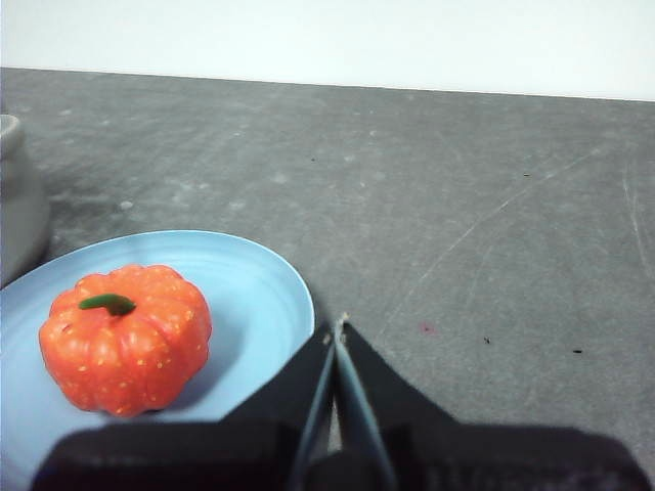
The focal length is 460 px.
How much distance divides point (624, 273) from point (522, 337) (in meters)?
0.114

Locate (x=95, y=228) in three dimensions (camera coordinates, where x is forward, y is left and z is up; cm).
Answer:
(39.2, 20.3, 1.3)

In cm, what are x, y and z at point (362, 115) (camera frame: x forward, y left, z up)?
(62.6, -3.7, 17.6)

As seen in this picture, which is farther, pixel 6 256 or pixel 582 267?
pixel 582 267

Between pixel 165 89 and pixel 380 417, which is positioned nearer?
pixel 380 417

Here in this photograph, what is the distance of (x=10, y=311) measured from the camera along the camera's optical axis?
0.286 m

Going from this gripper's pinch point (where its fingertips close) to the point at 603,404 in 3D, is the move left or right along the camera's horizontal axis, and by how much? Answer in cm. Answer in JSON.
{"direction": "right", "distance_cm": 14.3}

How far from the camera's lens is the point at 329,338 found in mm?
114

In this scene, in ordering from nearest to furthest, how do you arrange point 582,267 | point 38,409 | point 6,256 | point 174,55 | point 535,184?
point 38,409, point 6,256, point 582,267, point 535,184, point 174,55

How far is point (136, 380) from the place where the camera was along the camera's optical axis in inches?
8.44

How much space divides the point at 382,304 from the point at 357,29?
53.1 cm

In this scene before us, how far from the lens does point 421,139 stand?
0.552m

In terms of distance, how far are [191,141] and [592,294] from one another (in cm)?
44.3

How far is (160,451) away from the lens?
0.052 m

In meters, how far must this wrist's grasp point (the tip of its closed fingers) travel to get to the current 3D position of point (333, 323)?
0.168

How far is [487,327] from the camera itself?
0.966 ft

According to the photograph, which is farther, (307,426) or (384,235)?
(384,235)

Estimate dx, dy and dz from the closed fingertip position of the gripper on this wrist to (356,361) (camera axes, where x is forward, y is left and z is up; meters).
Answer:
(-0.032, -0.005, 0.000)

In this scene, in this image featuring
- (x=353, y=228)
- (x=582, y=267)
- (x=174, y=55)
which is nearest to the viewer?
(x=582, y=267)

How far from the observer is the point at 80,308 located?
0.219m

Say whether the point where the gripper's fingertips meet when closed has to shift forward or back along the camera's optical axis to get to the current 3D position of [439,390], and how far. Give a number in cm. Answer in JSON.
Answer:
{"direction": "forward", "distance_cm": 12.2}

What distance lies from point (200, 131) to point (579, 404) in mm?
498

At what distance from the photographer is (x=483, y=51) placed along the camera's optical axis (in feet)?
2.227

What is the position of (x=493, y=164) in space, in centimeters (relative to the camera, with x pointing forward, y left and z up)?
(49.3, -16.8, 8.5)

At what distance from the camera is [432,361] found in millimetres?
273

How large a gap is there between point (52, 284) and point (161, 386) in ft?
0.459

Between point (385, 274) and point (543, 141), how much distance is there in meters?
0.323
